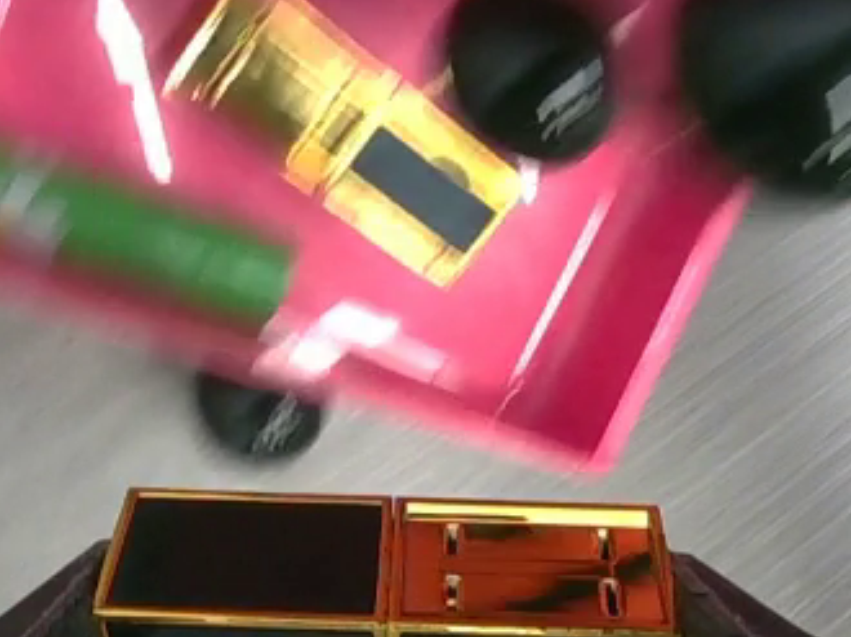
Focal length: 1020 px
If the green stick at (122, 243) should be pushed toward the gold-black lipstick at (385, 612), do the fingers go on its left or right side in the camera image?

Left.

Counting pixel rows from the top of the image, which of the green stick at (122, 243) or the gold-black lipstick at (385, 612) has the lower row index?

The green stick.

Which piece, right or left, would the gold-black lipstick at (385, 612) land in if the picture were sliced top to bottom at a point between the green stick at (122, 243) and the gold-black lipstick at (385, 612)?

Right.

